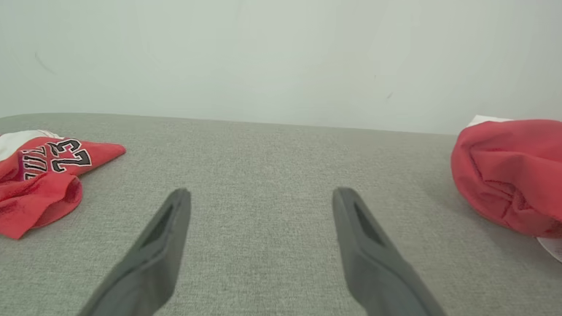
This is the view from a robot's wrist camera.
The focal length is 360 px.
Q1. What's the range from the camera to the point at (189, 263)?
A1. 22.6 cm

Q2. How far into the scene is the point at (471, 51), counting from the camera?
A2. 62.7 cm

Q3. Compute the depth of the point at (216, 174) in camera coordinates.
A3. 32.4 cm

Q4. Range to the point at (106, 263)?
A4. 21.8 cm

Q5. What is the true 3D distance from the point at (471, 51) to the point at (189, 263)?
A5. 61.1 cm

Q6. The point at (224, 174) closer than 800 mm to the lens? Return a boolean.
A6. true

